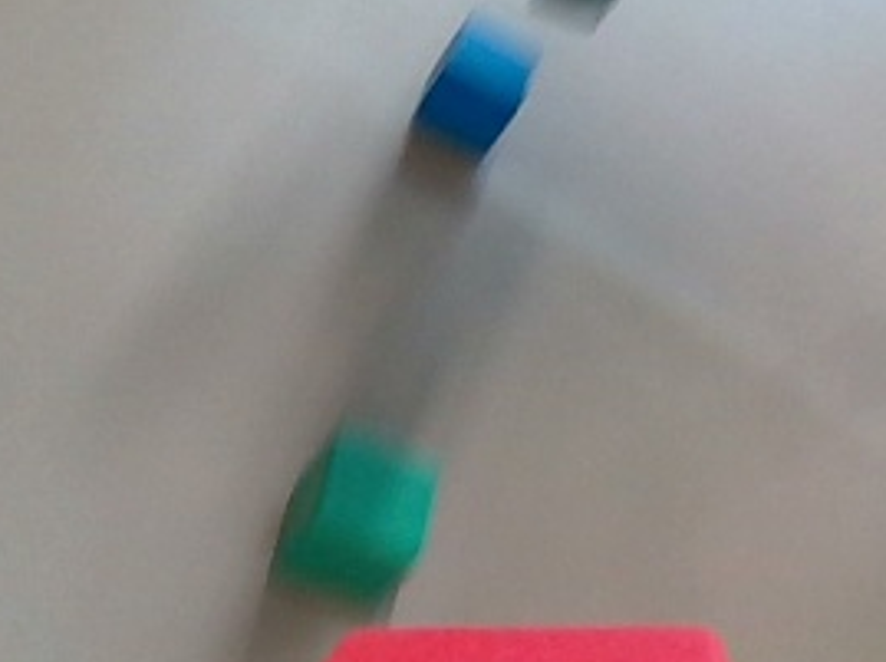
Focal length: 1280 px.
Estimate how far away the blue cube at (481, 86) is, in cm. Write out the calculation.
Real size ≈ 5.2 cm
Opposite edges: (440, 66), (520, 106)
Apparent size = √((520 - 440)² + (106 - 66)²) = 89 px
Depth = focal length × real size / apparent size = 1280 × 5.2 / 89 = 74.8 cm
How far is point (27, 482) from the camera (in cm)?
51.5
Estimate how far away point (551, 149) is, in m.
0.840
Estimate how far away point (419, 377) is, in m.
0.665
